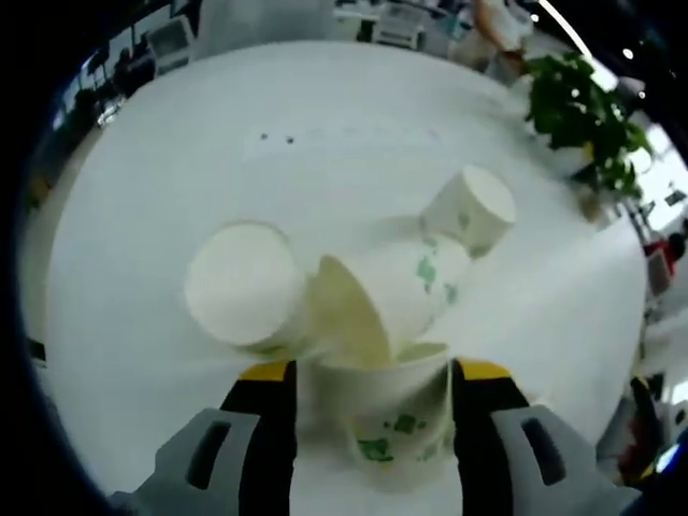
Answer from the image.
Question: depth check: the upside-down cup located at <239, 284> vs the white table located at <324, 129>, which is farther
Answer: The white table is further.

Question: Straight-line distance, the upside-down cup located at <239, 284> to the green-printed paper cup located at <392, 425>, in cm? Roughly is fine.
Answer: It comes to 8 centimeters.

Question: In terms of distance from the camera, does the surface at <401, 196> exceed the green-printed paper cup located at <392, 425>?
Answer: yes

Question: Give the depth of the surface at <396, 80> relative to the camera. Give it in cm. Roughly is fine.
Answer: It's 36 centimeters away.

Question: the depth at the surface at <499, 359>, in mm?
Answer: The camera is 175 millimeters from the surface at <499, 359>.

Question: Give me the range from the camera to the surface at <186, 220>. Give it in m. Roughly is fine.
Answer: Close to 0.16 meters.

